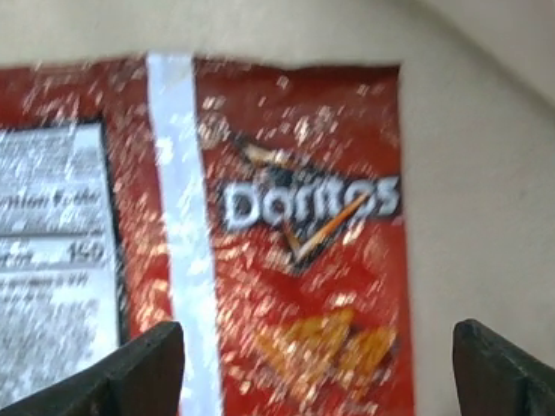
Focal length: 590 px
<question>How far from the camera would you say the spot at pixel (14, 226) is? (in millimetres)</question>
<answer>212 millimetres</answer>
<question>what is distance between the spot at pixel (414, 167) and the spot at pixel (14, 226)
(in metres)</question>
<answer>0.140 metres</answer>
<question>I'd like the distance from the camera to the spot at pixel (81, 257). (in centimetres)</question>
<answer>20.8 centimetres</answer>
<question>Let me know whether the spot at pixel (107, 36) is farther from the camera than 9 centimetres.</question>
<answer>yes</answer>
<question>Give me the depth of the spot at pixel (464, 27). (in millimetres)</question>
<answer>181 millimetres</answer>
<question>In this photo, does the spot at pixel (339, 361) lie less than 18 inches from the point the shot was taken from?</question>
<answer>yes</answer>
